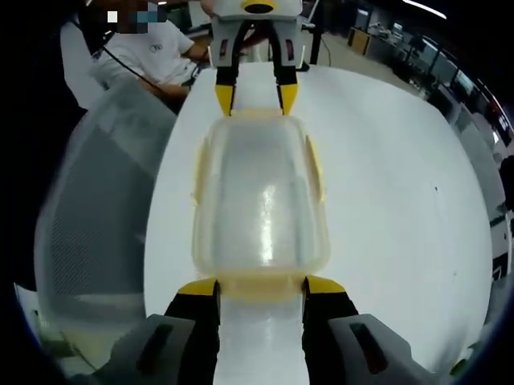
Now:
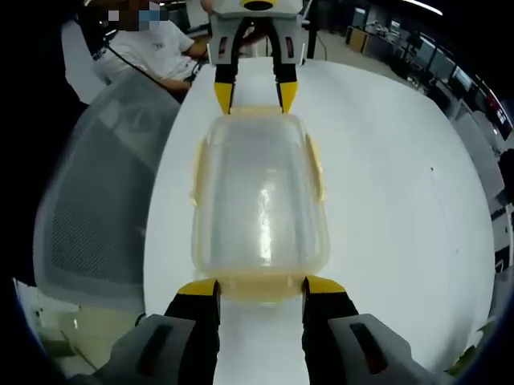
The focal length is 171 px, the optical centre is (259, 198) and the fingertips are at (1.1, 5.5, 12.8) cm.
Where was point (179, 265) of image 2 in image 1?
[179, 267]
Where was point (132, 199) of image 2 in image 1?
[132, 206]
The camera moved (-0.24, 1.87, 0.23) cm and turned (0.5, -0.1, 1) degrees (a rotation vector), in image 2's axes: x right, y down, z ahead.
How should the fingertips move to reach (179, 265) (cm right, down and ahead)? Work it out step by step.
Same point in image 1: (179, 267)
Lens distortion: too large to triangulate
Depth by eye ≈ 19.9 cm
Right of the camera ≈ -10.8 cm
Down from the camera ≈ 9.2 cm
Offset = (right, down, depth) − fingertips = (-10.8, 9.2, 19.9) − (1.1, 5.5, 12.8) = (-11.9, 3.7, 7.1) cm
If I closed now, would that point be between the fingertips? no
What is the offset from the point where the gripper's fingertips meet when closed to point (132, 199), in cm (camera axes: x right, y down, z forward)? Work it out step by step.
Same point in image 1: (132, 206)
Lens distortion: too large to triangulate
Depth by eye ≈ 23.2 cm
Right of the camera ≈ -21.5 cm
Down from the camera ≈ 0.2 cm
Offset = (right, down, depth) − fingertips = (-21.5, 0.2, 23.2) − (1.1, 5.5, 12.8) = (-22.6, -5.3, 10.4) cm
If I closed now, would that point be between the fingertips? no
